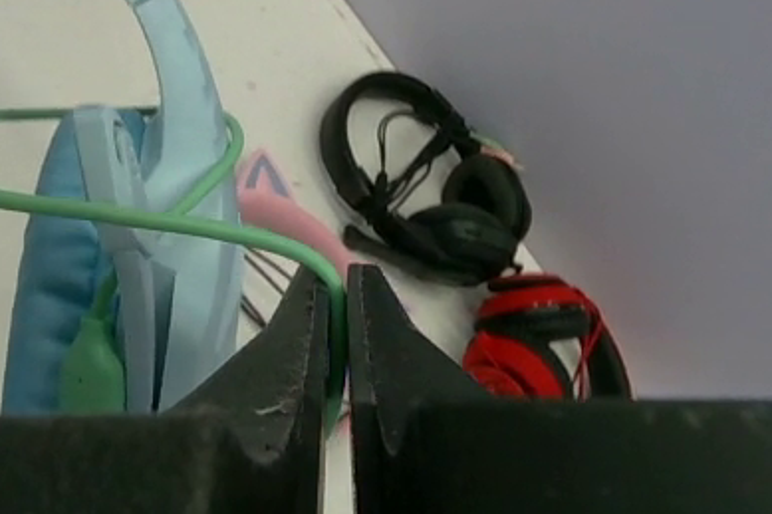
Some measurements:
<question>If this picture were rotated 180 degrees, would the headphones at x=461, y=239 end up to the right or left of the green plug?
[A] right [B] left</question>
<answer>B</answer>
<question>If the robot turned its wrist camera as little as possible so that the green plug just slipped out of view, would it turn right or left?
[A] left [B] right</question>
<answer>B</answer>
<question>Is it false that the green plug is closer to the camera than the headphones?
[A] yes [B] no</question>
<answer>B</answer>
